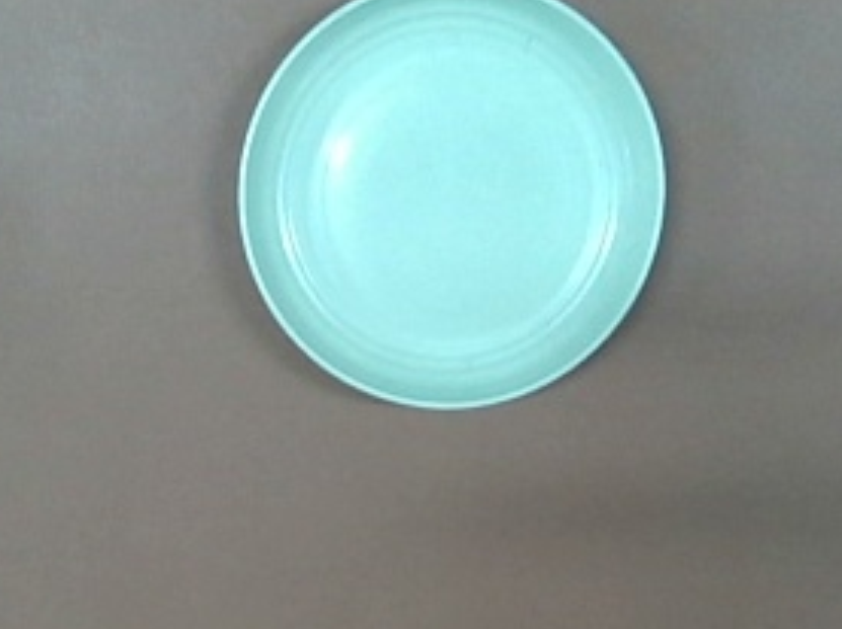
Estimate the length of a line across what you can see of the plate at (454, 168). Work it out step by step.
Real size ≈ 19.9 cm
Opposite edges: (238, 191), (664, 191)
Size in the image = 664 − 238 = 426 px
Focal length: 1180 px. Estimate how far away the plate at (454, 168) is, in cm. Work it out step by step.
Depth = focal length × real size / size in the image = 1180 × 19.9 / 426 = 55.1 cm
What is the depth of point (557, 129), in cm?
56.1
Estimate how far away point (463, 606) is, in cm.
62.6
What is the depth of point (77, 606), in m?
0.627
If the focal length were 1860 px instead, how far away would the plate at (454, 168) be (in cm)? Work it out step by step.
Depth = focal length × real size / size in the image = 1860 × 19.9 / 426 = 86.9 cm
